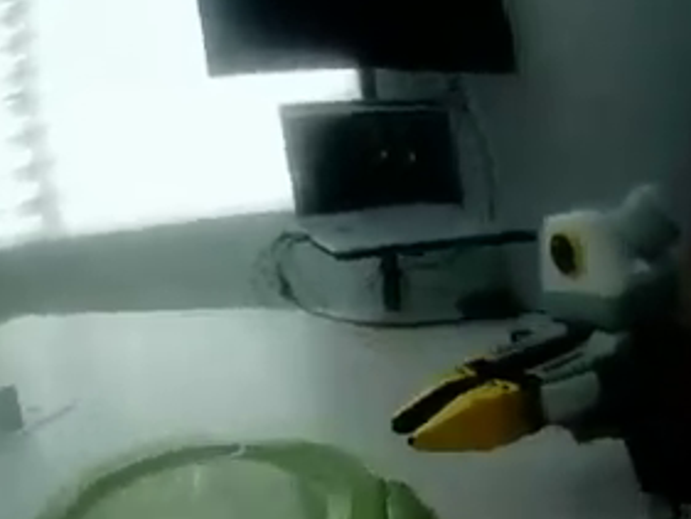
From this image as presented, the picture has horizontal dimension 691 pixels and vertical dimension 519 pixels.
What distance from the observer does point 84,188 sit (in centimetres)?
162.6

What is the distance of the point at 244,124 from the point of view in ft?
4.815

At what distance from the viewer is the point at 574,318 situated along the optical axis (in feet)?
0.948

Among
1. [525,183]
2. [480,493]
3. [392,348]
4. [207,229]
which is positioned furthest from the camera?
[207,229]

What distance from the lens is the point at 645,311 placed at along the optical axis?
0.846 ft

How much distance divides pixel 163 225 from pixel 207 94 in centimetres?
43.5

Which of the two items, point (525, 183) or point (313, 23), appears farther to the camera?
point (525, 183)

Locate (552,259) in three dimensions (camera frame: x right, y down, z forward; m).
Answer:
(0.125, -0.005, 0.297)

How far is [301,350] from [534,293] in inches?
29.12

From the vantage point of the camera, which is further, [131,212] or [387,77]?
[131,212]

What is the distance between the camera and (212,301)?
5.085 feet

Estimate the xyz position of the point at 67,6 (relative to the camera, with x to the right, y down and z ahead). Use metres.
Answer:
(-0.924, -0.997, 1.570)

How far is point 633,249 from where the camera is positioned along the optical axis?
262 mm

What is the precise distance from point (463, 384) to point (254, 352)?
0.455 meters

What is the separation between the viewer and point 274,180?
1.462 m

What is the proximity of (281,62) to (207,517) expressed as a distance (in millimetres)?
858

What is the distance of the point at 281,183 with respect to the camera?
4.784ft

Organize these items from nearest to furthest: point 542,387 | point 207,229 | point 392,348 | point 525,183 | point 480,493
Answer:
point 542,387 < point 480,493 < point 392,348 < point 525,183 < point 207,229

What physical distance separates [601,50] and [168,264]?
1.406 m

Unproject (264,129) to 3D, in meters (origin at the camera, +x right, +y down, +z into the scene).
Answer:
(-0.215, -0.376, 1.452)

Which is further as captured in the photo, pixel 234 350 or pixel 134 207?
pixel 134 207

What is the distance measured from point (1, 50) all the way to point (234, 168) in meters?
1.203

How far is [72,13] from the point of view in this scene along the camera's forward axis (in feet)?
5.142
